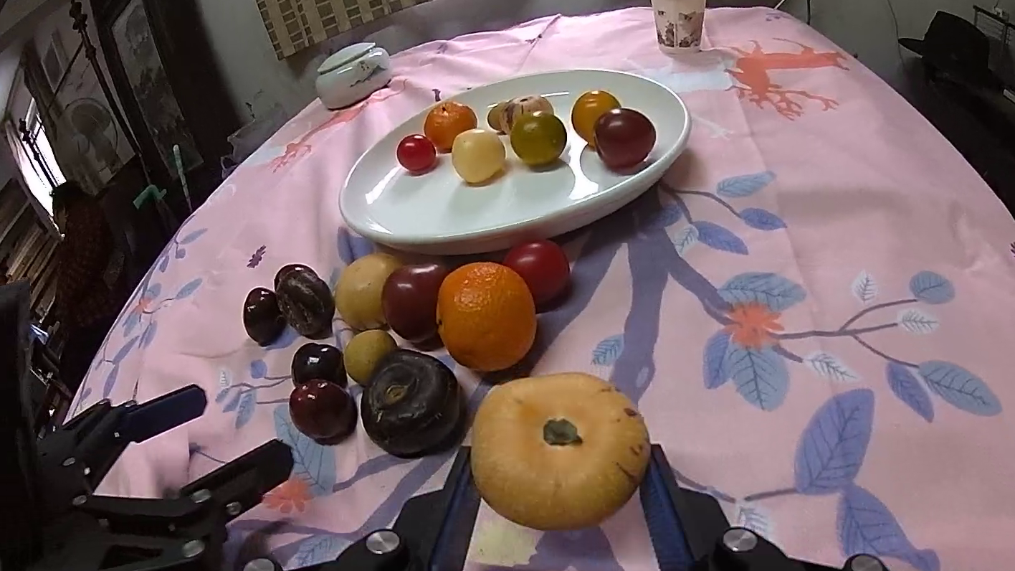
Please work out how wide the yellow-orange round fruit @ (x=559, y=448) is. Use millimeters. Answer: About 44 millimeters.
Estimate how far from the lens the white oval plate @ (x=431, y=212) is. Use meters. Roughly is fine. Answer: It's about 0.28 meters away.
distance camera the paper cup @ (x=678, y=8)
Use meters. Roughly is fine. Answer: Looks like 0.38 meters.
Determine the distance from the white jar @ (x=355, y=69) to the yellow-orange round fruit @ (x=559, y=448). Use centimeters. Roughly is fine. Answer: 71 centimeters
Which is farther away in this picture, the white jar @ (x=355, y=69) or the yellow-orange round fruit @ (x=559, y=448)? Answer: I think the white jar.
